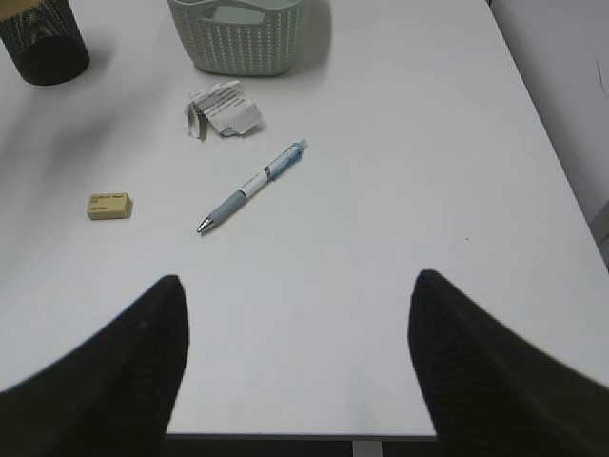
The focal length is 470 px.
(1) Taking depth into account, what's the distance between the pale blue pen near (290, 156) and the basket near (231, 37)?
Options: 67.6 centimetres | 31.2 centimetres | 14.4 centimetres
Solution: 14.4 centimetres
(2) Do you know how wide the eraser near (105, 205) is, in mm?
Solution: 21 millimetres.
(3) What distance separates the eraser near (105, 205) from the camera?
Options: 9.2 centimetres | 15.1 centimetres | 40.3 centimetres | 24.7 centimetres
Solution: 40.3 centimetres
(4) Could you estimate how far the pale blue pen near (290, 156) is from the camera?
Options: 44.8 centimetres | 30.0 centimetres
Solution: 44.8 centimetres
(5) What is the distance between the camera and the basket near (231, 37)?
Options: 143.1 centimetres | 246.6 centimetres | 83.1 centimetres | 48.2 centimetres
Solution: 48.2 centimetres
